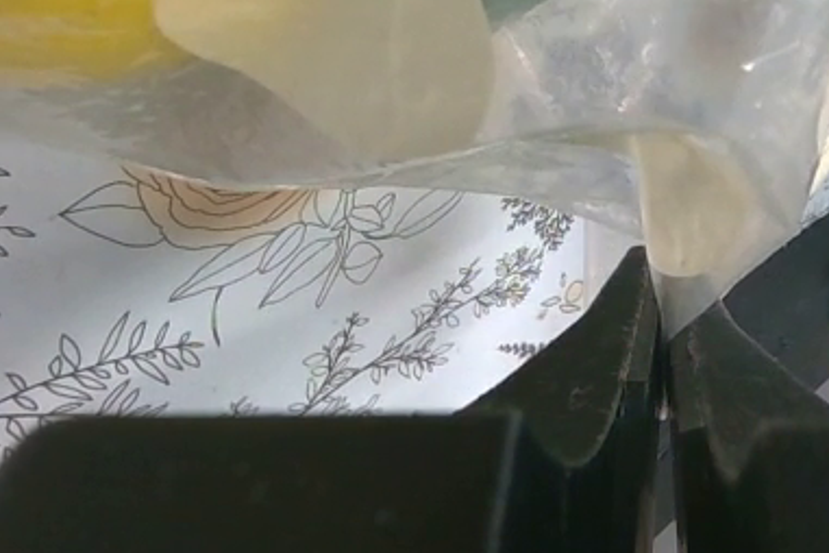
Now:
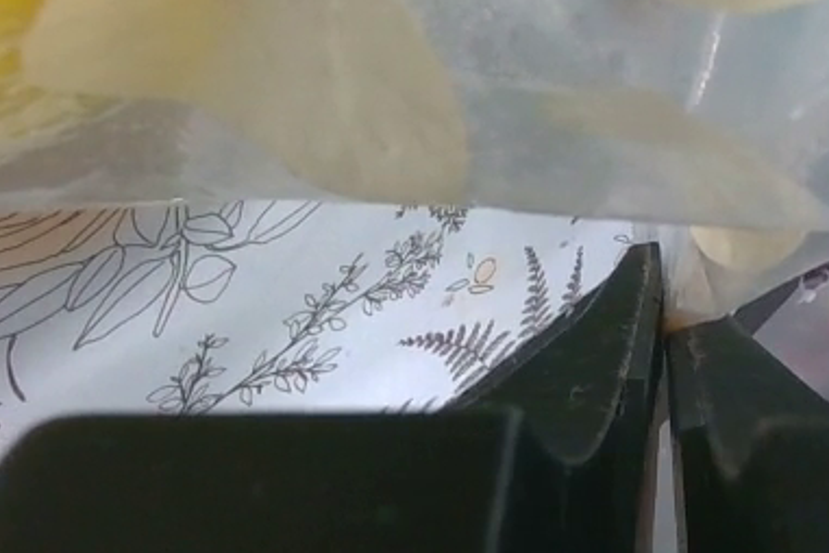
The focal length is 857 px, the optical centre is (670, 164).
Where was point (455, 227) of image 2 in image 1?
[554, 247]
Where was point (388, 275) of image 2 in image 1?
[496, 282]
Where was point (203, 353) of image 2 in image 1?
[349, 329]
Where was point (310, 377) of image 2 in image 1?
[426, 367]
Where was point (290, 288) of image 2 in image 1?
[420, 281]
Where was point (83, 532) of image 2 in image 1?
on the gripper
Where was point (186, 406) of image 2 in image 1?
[328, 375]
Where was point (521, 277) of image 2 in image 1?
hidden
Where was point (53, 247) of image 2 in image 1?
[257, 217]
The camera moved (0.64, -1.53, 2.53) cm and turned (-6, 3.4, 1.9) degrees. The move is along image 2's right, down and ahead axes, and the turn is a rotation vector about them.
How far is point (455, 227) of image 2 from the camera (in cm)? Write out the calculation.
Match in image 1: (554, 247)
Lens distortion: small
With the camera's turn undone = (554, 247) rotated by (6, -3.4, -1.9) degrees = (504, 162)
Shift in y = 162 - 227 = -65 px
Pixels from centre = 162 - 164 = -2 px
Depth = (focal length * move down - pixels from centre * move ahead) / shift = (857 * (-1.53) - (-2) * 2.53) / (-65) = (-1311.21 - (-5.06)) / (-65) = -1306.15 / (-65) = 20.1 cm
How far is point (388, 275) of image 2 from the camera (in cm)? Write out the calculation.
Match in image 1: (496, 282)
Lens distortion: small
With the camera's turn undone = (496, 282) rotated by (6, -3.4, -1.9) degrees = (447, 199)
Shift in y = 199 - 275 = -76 px
Pixels from centre = 199 - 164 = 35 px
Depth = (focal length * move down - pixels from centre * move ahead) / shift = (857 * (-1.53) - 35 * 2.53) / (-76) = (-1311.21 - 88.55) / (-76) = -1399.76 / (-76) = 18.4 cm
